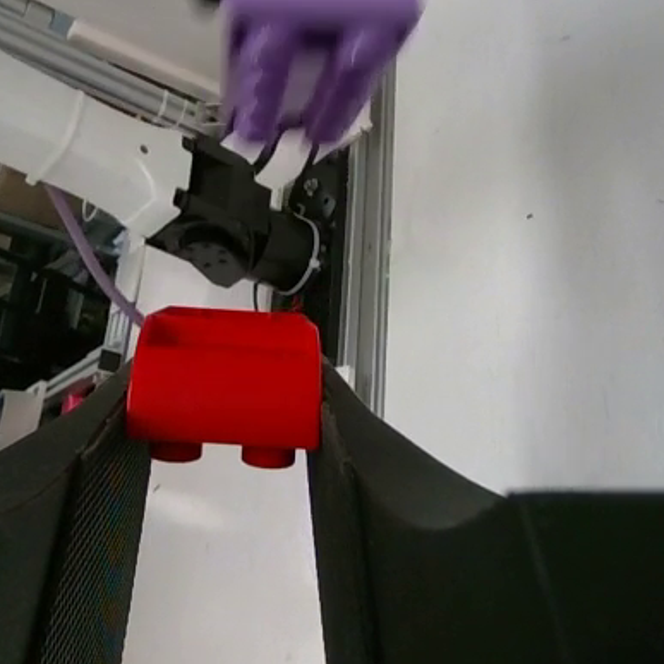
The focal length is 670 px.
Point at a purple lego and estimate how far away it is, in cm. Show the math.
Position in the image: (319, 23)
Edges: (229, 50), (397, 50)
Span in the image = 397 - 229 = 168 px
Real span ~ 3.0 cm
Depth = focal length * real span / span in the image = 670 * 3.0 / 168 = 12.0 cm
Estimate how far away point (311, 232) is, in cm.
54.4
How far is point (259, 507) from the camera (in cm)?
53.0
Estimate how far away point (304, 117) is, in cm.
14.9
